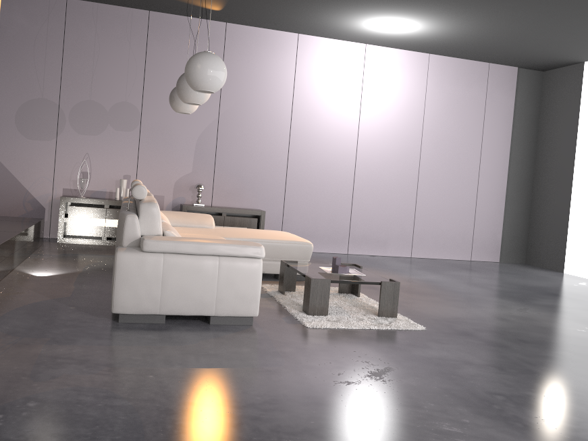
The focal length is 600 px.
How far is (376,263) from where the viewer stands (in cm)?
786

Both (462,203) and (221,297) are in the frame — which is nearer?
(221,297)

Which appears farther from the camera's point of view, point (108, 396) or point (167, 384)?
point (167, 384)

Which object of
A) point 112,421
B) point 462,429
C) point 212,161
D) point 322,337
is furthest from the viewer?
point 212,161

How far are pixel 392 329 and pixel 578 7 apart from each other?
4170 millimetres

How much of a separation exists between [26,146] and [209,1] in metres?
2.88

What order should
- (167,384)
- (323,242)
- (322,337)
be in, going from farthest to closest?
(323,242) > (322,337) > (167,384)

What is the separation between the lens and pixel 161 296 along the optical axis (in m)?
3.74

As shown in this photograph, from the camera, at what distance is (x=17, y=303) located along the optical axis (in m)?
3.99

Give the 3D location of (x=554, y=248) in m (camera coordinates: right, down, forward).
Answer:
(3.81, 0.41, 8.79)

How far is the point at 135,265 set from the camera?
145 inches

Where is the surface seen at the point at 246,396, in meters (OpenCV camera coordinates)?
(-0.21, 0.78, 2.66)

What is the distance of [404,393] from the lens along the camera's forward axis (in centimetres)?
289

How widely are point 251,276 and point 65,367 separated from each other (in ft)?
4.47

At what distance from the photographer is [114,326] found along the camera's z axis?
3632mm

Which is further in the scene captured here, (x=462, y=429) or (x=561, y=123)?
(x=561, y=123)

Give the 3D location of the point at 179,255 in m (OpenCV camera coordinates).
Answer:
(-0.72, 0.22, 3.78)

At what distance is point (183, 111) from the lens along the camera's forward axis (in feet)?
19.4

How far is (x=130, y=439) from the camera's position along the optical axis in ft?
7.06

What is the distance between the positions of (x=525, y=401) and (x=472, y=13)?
4.92m

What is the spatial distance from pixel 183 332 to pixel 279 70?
5.26 meters

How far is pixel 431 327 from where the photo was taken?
4339 mm

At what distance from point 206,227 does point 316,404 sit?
149 inches
